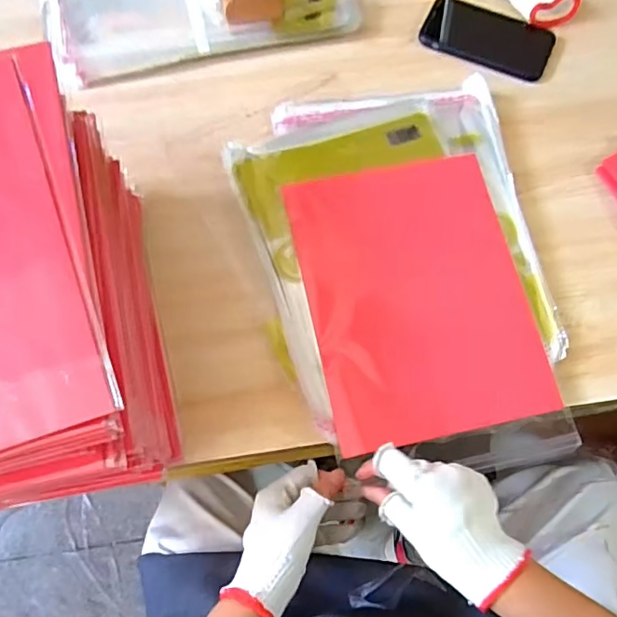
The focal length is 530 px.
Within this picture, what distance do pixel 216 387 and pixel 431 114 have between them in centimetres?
37.4

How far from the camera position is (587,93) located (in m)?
0.65

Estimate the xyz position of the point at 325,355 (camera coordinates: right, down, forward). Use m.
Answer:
(0.018, 0.049, 0.512)

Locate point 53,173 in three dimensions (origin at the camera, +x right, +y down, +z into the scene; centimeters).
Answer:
(-17.2, -8.5, 42.1)

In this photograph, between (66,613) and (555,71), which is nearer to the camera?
(555,71)

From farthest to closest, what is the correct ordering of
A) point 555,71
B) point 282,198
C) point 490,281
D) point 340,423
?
point 555,71
point 282,198
point 490,281
point 340,423

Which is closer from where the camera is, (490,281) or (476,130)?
(490,281)

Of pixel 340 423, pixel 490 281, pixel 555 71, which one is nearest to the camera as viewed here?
pixel 340 423

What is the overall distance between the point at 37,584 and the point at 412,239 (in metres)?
1.16

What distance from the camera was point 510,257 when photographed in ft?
1.76

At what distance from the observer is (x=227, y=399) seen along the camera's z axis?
506 millimetres

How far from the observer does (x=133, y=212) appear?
565 millimetres

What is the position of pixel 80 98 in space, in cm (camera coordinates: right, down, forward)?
(-23.4, -20.7, 65.8)

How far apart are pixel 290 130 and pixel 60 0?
311mm

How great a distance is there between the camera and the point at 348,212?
58.1 centimetres

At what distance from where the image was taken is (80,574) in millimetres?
1166

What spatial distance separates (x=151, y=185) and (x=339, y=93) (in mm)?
231

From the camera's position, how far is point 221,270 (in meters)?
0.56

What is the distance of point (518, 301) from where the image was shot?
1.675 feet

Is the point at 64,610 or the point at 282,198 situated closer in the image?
the point at 282,198

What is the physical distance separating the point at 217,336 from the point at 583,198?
407 mm

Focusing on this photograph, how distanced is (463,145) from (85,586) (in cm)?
119.1

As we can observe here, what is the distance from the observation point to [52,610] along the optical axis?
1124mm
